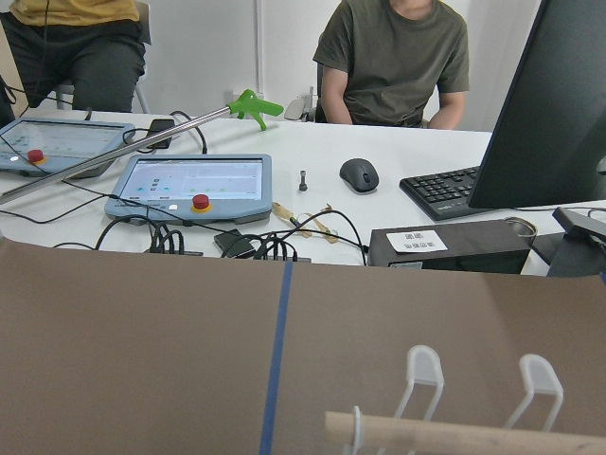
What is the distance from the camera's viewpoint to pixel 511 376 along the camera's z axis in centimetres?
43.6

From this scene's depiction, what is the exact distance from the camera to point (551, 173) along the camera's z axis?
60.0cm

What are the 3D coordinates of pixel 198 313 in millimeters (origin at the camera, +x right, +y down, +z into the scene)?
(-118, 97, 486)

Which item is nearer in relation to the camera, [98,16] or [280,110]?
[280,110]

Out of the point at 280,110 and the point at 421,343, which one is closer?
the point at 421,343

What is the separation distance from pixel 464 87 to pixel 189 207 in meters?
1.105

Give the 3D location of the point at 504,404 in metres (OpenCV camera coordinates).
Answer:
(0.188, 0.168, 0.411)

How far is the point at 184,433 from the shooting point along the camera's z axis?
378 mm

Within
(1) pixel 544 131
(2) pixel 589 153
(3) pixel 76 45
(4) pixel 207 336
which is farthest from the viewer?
(3) pixel 76 45

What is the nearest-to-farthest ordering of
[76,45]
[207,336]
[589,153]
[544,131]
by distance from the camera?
1. [207,336]
2. [544,131]
3. [589,153]
4. [76,45]

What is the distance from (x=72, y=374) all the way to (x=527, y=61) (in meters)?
0.575

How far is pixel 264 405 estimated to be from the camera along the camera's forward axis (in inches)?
15.82

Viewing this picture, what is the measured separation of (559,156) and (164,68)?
217.1 cm

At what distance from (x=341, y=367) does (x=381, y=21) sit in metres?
1.259

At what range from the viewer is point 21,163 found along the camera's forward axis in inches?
34.79

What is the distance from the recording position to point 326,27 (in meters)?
1.444

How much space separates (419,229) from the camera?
2.268 feet

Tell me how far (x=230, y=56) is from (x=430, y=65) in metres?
1.216

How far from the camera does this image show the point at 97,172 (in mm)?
911

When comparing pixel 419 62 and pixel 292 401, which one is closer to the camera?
pixel 292 401

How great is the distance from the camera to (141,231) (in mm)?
765

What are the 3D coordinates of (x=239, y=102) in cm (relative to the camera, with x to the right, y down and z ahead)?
(-15.2, -28.8, 102.6)

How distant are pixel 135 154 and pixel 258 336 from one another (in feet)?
2.151
